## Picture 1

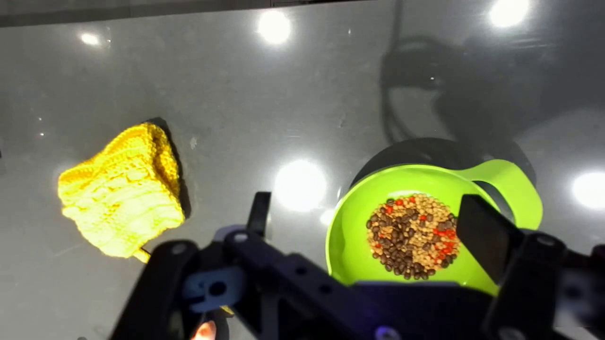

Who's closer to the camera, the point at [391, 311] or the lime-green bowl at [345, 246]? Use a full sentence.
Of the point at [391, 311] and the lime-green bowl at [345, 246], the one in front from the camera's view is the point at [391, 311].
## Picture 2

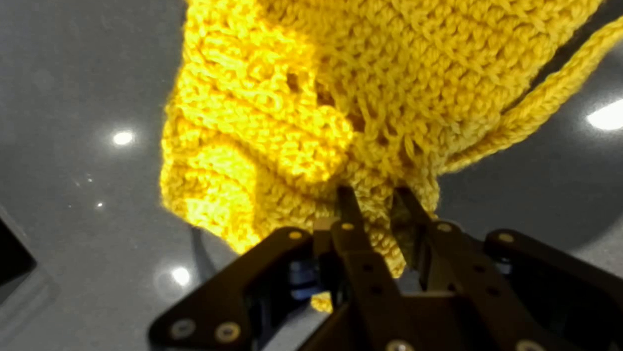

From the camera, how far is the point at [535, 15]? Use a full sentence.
The image puts the point at [535, 15] at a depth of 13.9 cm.
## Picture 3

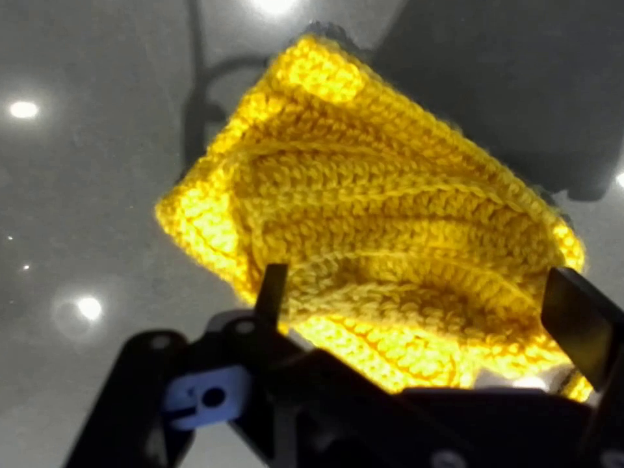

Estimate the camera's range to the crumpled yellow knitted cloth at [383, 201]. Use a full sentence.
Looking through the camera, the crumpled yellow knitted cloth at [383, 201] is about 18.3 cm away.
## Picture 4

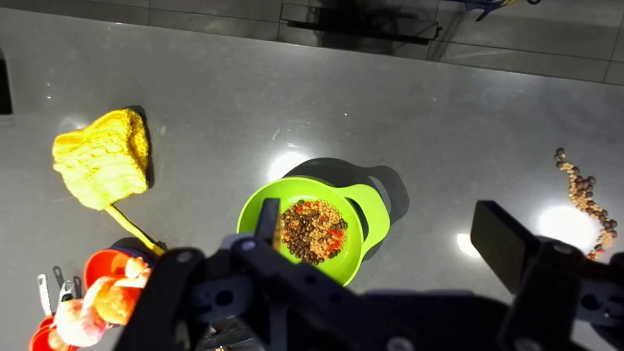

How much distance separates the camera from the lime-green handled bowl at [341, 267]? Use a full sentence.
The z-distance from the camera to the lime-green handled bowl at [341, 267] is 56.1 cm.
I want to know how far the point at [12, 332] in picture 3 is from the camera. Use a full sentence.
Relative to the camera, the point at [12, 332] in picture 3 sits at a depth of 32.0 cm.
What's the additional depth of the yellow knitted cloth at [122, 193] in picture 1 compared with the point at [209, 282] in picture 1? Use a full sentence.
From the viewpoint, the yellow knitted cloth at [122, 193] in picture 1 is farther than the point at [209, 282] in picture 1 by approximately 35.5 cm.
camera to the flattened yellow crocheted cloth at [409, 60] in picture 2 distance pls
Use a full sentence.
The flattened yellow crocheted cloth at [409, 60] in picture 2 has a depth from the camera of 15.2 cm.
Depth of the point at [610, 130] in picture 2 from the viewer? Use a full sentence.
Relative to the camera, the point at [610, 130] in picture 2 sits at a depth of 16.3 cm.
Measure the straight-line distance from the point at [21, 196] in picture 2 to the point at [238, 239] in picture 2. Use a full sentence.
Going straight from the point at [21, 196] in picture 2 to the point at [238, 239] in picture 2 covers 18.2 cm.
